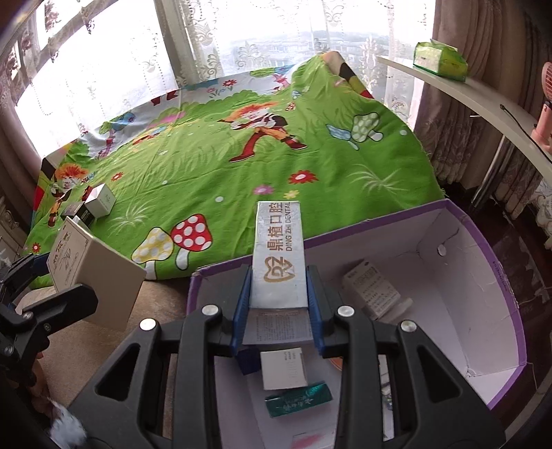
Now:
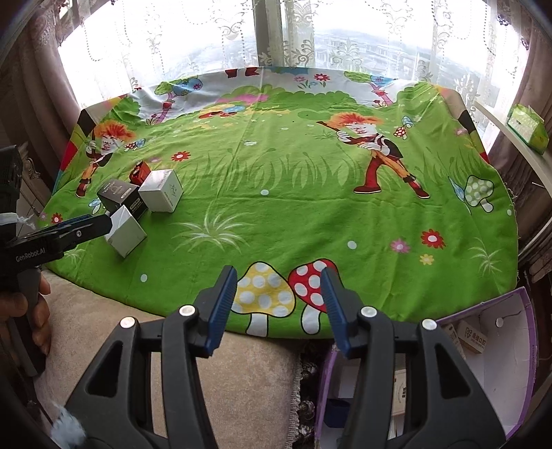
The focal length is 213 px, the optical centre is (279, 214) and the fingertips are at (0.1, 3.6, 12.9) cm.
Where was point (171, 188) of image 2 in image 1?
[105, 197]
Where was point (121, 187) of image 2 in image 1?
[75, 205]
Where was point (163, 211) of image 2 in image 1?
[103, 215]
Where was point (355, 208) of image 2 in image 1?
[227, 173]
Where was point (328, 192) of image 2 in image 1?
[208, 168]
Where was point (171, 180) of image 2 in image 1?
[104, 191]
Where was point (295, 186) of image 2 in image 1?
[186, 172]
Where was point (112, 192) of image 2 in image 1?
[69, 211]
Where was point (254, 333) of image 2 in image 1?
[149, 277]
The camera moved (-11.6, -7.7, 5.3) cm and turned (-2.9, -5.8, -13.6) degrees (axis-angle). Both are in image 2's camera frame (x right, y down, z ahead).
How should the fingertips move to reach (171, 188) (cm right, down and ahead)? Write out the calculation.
In image 1: (105, 197)
Lens distortion: too large to triangulate
Depth ~ 24.6 cm
Right of the camera ~ -13.8 cm
Down from the camera ~ -3.3 cm
Offset = (right, down, depth) - fingertips = (-13.8, -3.3, 24.6) - (0.1, 3.6, 12.9) = (-13.9, -6.9, 11.7) cm
Between the fingers? no
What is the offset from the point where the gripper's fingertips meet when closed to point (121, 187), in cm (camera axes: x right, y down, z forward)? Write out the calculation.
In image 1: (75, 205)
Lens distortion: too large to triangulate
Depth ~ 23.5 cm
Right of the camera ~ -22.0 cm
Down from the camera ~ -3.7 cm
Offset = (right, down, depth) - fingertips = (-22.0, -3.7, 23.5) - (0.1, 3.6, 12.9) = (-22.1, -7.3, 10.6) cm
Between the fingers? no
